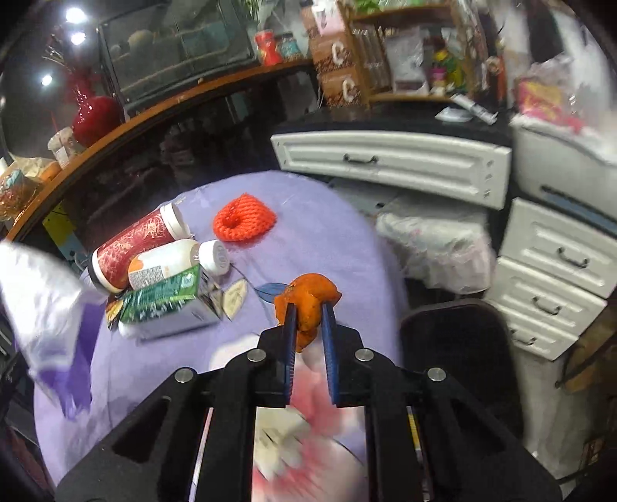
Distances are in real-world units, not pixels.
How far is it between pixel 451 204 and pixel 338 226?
0.494 metres

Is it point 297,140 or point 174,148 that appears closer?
point 297,140

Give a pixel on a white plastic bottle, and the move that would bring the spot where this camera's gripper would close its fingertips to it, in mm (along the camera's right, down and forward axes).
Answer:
(174, 262), offset (-142, -23, 91)

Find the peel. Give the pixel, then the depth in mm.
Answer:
(307, 305), 124 mm

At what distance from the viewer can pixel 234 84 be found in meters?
0.671

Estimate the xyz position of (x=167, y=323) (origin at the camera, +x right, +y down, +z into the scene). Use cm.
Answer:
(-13.6, 7.1, 19.2)

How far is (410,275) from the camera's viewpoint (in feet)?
2.213

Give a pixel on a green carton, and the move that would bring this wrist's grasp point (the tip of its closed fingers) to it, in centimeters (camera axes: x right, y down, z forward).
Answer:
(170, 305), offset (-12.4, 1.3, 5.3)

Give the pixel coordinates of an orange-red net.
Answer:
[245,222]

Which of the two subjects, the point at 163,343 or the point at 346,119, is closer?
the point at 163,343

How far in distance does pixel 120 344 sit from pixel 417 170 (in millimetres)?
659

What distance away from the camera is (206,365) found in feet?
0.572

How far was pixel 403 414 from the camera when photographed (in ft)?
0.161

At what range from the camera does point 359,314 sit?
17.9 cm

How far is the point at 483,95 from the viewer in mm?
443

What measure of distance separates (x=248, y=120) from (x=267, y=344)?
1.553 metres

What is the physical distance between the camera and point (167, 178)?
1605 millimetres

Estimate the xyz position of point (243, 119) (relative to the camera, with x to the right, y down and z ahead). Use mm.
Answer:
(-425, -841, 1337)

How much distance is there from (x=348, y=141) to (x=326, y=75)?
15.62 inches

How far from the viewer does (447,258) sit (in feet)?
1.775

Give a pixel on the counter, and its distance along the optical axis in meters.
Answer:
(398, 121), 0.471 meters

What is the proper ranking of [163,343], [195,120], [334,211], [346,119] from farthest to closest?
[195,120] → [346,119] → [334,211] → [163,343]
